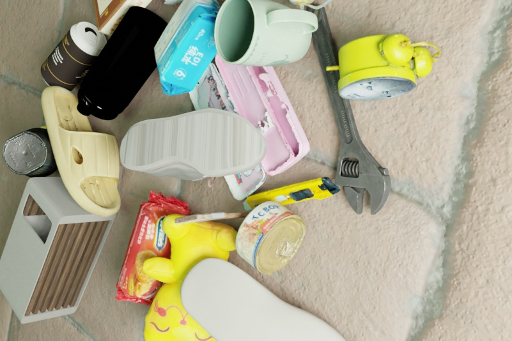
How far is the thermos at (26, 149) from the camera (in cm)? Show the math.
Opposite edges: (2, 152), (52, 152)
Real size across the line of sight ≈ 9.0 cm
Apparent size = 52 - 2 = 50 px
Focal length ≈ 590 px
Depth = focal length * real size / apparent size = 590 * 9.0 / 50 = 106.2 cm
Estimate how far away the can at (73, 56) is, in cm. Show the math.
Opposite edges: (95, 26), (50, 86)
Real size across the line of sight ≈ 13.5 cm
Apparent size = sqrt((95 - 50)^2 + (86 - 26)^2) = 75 px
Depth = focal length * real size / apparent size = 590 * 13.5 / 75 = 106.2 cm
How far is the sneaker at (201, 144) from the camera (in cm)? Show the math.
Opposite edges: (120, 156), (262, 135)
Real size across the line of sight ≈ 20.0 cm
Apparent size = sqrt((262 - 120)^2 + (156 - 135)^2) = 144 px
Depth = focal length * real size / apparent size = 590 * 20.0 / 144 = 81.9 cm
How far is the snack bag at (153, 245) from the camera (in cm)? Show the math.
Opposite edges: (170, 196), (127, 301)
Real size across the line of sight ≈ 17.2 cm
Apparent size = sqrt((170 - 127)^2 + (301 - 196)^2) = 113 px
Depth = focal length * real size / apparent size = 590 * 17.2 / 113 = 89.8 cm
